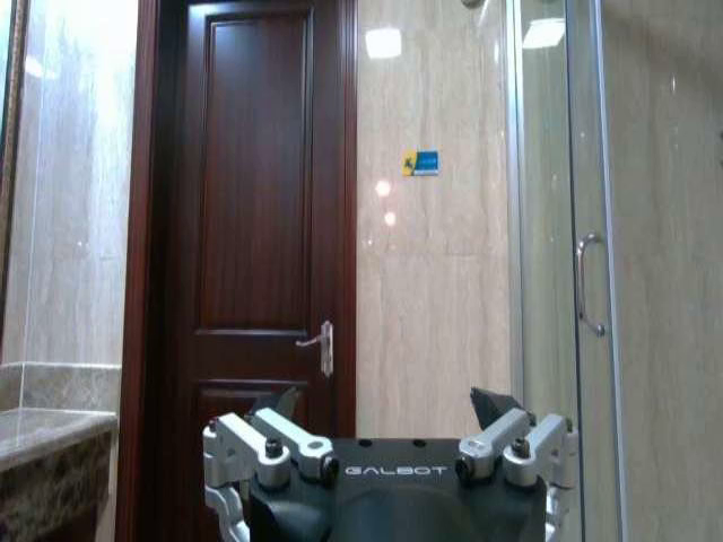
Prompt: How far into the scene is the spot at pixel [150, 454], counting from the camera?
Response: About 1287 millimeters from the camera.

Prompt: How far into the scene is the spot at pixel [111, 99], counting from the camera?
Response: About 1349 millimeters from the camera.

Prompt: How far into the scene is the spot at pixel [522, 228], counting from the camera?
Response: About 1160 millimeters from the camera.

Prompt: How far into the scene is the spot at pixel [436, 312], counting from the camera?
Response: About 1192 millimeters from the camera.

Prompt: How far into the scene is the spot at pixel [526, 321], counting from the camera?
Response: About 1136 millimeters from the camera.

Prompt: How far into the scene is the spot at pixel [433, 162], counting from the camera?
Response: About 1237 millimeters from the camera.

